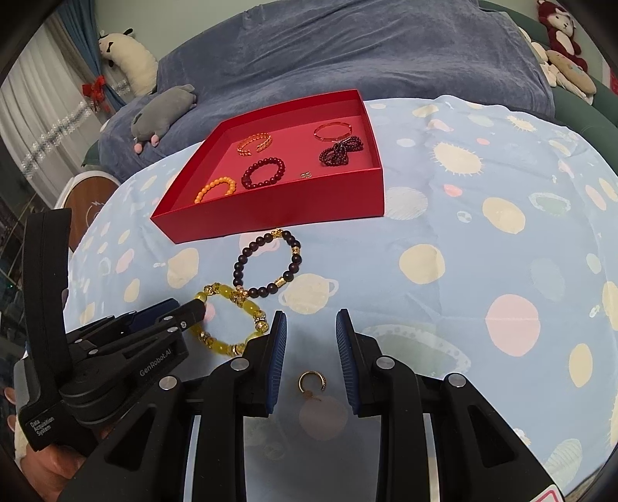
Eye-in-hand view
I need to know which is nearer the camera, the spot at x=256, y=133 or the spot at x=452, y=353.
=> spot at x=452, y=353
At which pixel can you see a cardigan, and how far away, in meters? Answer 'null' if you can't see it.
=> null
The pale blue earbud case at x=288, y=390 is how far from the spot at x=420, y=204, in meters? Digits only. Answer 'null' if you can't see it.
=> null
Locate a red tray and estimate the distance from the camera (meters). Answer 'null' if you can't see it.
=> x=278, y=214, 0.207m
